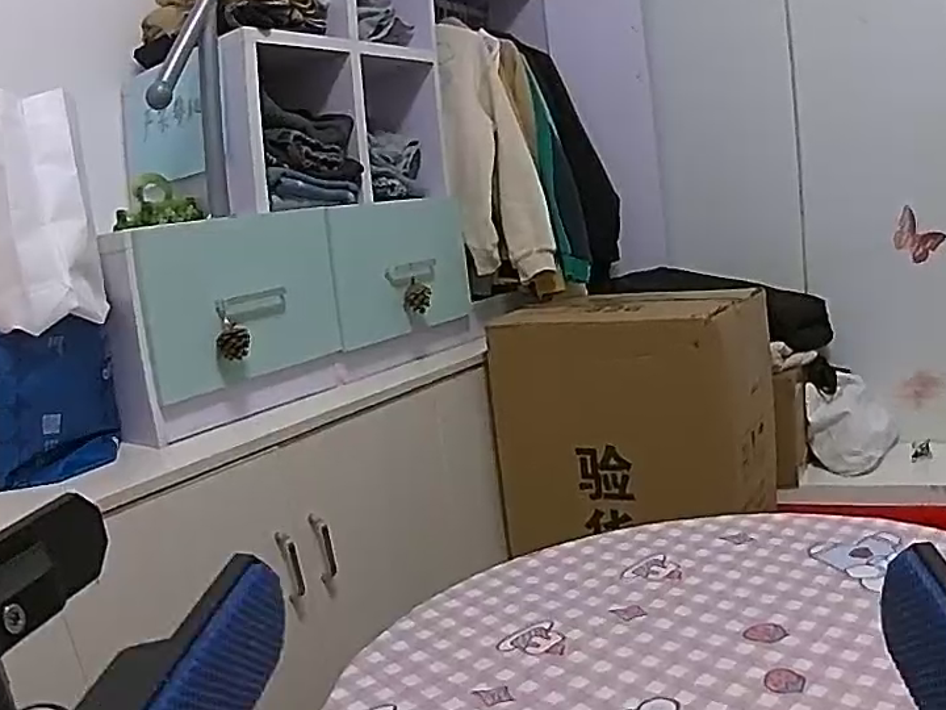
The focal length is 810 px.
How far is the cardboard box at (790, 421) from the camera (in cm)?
171.8
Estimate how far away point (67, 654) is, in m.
0.71
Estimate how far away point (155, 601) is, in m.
0.83
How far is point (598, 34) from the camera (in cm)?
190.7
